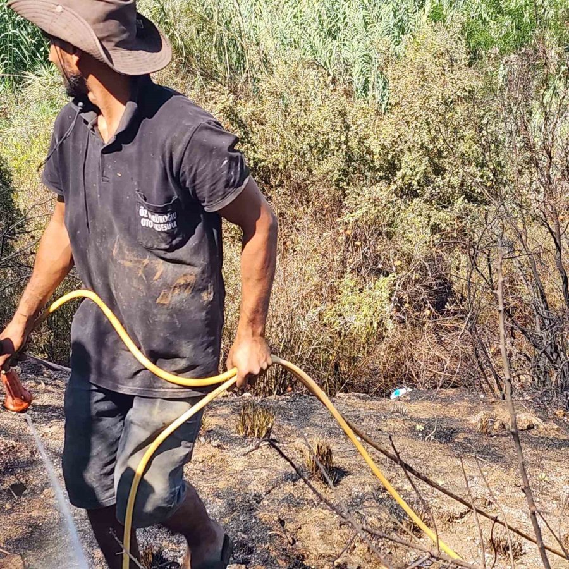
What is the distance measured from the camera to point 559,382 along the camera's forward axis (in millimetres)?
5441

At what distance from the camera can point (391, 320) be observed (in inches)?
236

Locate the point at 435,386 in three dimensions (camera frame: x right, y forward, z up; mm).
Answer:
(1205, 6059, -816)

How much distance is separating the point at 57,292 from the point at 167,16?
19.3 feet

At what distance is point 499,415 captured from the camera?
5.28m

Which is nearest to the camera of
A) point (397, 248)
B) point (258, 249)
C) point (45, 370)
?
point (258, 249)

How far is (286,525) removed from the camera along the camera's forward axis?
3.66m

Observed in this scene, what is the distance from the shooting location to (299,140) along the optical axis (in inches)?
302

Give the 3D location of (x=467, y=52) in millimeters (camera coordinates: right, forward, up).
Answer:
(2302, 9539, 2915)

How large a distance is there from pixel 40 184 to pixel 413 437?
17.6ft

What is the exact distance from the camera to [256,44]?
1079 cm

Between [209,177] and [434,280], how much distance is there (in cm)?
438

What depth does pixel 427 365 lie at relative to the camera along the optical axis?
6.04m

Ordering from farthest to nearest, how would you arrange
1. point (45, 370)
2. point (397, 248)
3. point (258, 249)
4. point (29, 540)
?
point (397, 248) > point (45, 370) > point (29, 540) > point (258, 249)

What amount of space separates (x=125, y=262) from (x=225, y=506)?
5.79 ft

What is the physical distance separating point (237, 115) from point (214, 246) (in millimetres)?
5762

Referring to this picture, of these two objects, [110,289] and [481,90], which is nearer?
[110,289]

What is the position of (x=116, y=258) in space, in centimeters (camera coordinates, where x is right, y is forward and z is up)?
(-55, 248, 9)

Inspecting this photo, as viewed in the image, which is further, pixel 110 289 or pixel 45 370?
pixel 45 370

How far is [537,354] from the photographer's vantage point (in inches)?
217

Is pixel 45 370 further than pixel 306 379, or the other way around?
pixel 45 370

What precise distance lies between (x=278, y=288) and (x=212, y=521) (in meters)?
3.24

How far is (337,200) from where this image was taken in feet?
24.9
